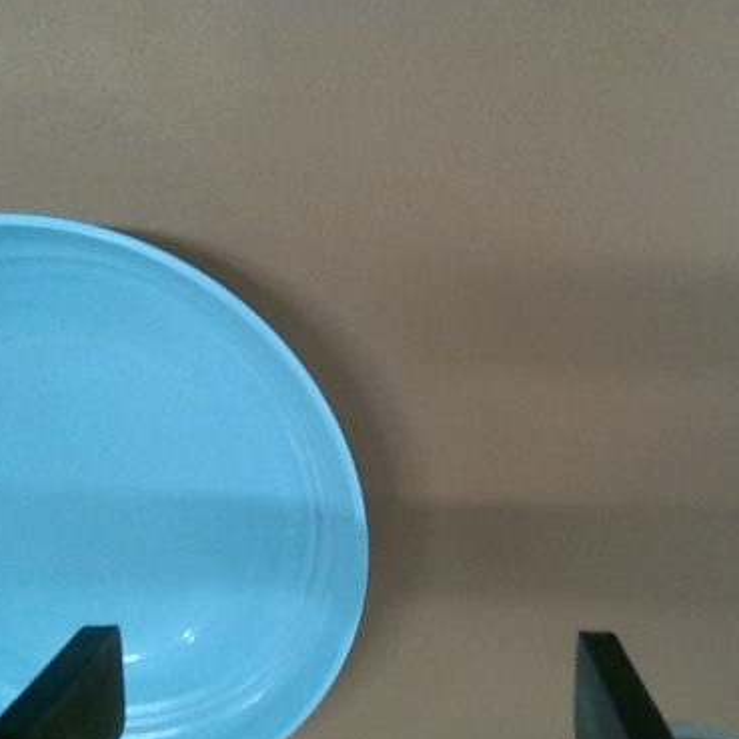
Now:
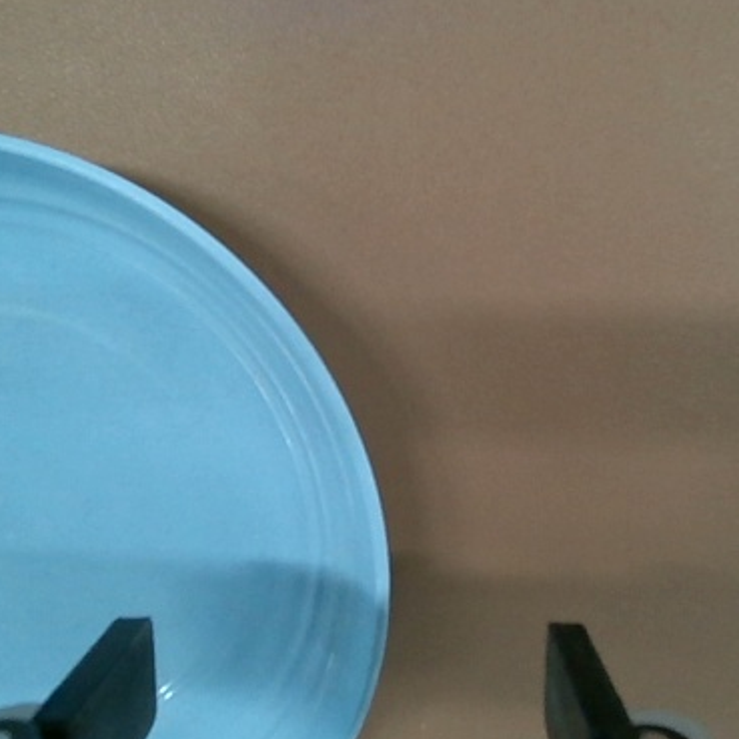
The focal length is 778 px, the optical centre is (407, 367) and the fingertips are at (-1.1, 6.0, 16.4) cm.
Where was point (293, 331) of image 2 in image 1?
[272, 337]
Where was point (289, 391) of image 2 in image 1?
[275, 378]
